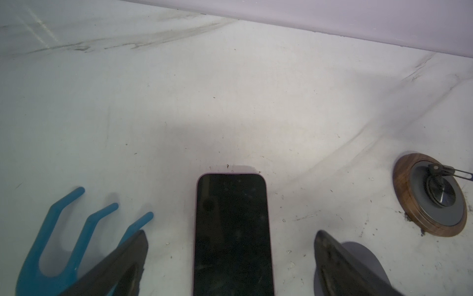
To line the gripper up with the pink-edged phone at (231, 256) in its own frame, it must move sixty-two millimetres down.
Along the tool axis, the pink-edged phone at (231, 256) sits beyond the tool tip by twenty-eight millimetres.
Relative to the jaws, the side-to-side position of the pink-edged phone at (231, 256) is one millimetre left.
